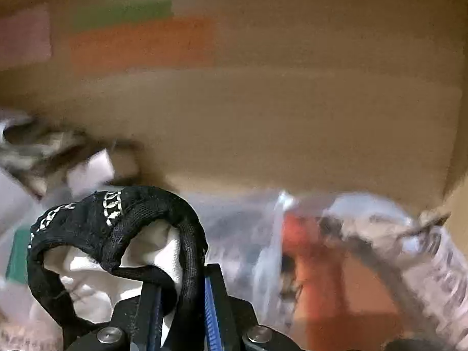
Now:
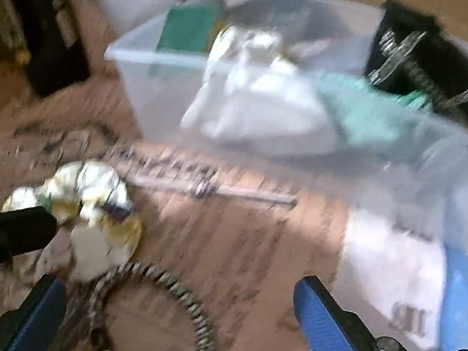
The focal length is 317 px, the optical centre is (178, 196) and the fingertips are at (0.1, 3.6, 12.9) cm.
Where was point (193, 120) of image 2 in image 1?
[37, 308]
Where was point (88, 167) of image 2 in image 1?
out of view
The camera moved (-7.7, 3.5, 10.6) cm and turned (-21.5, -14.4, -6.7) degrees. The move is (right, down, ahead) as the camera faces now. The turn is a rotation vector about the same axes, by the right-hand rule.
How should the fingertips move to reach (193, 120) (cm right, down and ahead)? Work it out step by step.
Match in image 1: (37, 308)
Lens distortion: too large to triangulate
Estimated depth: about 17.9 cm
Right of the camera = (x - centre x) * depth / focal length = (193 - 178) * 17.9 / 317 = 0.8 cm
Down from the camera = (y - centre y) * depth / focal length = (120 - 196) * 17.9 / 317 = -4.3 cm
Offset = (right, down, depth) - fingertips = (0.8, -4.3, 17.9) - (0.1, 3.6, 12.9) = (0.7, -7.9, 5.0) cm
If I closed now, would that point be between the fingertips? no
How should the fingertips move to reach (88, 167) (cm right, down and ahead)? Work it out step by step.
Match in image 1: out of view, so can't triangulate
Estimated depth: about 18.9 cm
Right of the camera: about -5.6 cm
Down from the camera: about -1.8 cm
Offset = (right, down, depth) - fingertips = (-5.6, -1.8, 18.9) - (0.1, 3.6, 12.9) = (-5.7, -5.4, 6.0) cm
If I closed now, would that point be between the fingertips? no
